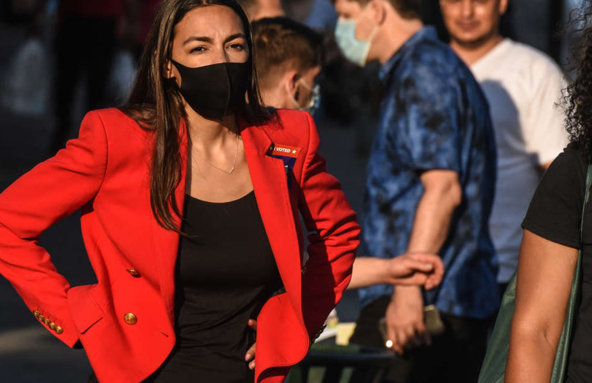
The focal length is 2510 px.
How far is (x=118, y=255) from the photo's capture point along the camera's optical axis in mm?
6403

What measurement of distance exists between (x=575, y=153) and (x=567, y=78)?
1.70 ft

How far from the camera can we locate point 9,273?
6494 millimetres

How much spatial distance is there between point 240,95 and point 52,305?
2.50ft

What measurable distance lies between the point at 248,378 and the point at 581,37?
1.26m

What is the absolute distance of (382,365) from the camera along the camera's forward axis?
8.26m

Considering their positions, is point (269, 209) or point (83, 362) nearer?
point (269, 209)

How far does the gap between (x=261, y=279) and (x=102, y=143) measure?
0.58 m

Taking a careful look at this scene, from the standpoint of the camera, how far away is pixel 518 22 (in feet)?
148

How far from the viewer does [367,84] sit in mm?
27255

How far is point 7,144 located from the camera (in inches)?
1091

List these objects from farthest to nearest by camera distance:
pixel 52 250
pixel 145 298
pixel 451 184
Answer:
pixel 52 250 → pixel 451 184 → pixel 145 298

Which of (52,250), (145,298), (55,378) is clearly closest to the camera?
(145,298)

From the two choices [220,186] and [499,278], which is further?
[499,278]

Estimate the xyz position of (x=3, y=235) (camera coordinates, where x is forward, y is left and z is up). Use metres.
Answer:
(6.46, 0.75, -0.11)

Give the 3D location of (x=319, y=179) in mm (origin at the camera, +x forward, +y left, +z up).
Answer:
(6993, -65, 33)

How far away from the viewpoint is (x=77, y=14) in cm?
2557

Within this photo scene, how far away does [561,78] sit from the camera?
11338 millimetres

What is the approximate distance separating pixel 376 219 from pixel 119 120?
9.71 feet

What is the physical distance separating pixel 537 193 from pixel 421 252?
2.62m

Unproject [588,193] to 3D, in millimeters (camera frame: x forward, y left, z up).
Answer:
(5647, -657, -4)

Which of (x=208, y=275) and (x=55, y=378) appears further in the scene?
(x=55, y=378)

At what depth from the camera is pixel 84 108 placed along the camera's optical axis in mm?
32723
